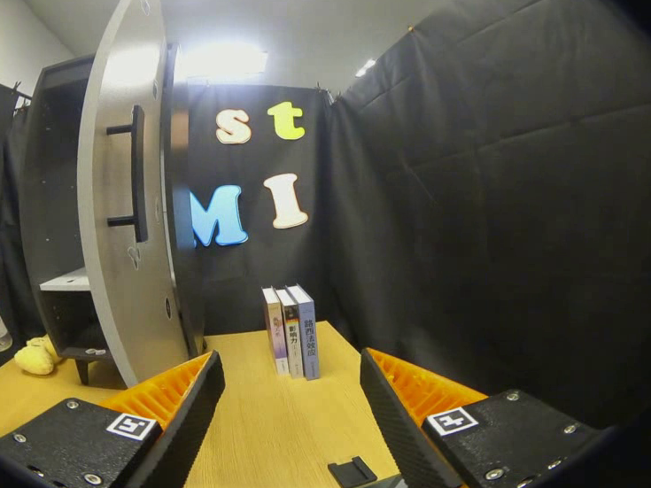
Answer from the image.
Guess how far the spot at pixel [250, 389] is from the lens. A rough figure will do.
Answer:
Maybe 23 inches.
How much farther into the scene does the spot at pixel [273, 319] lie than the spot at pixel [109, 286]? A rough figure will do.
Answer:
The spot at pixel [273, 319] is 18 inches farther back.
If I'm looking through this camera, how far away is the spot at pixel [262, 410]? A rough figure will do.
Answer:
That's 20 inches.
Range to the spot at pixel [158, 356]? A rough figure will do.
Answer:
Somewhere near 12 inches.
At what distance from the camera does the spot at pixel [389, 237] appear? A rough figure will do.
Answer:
Depth: 43 inches.
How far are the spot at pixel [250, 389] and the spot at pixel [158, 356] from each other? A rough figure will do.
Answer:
~15 inches
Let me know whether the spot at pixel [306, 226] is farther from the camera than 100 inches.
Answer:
nope
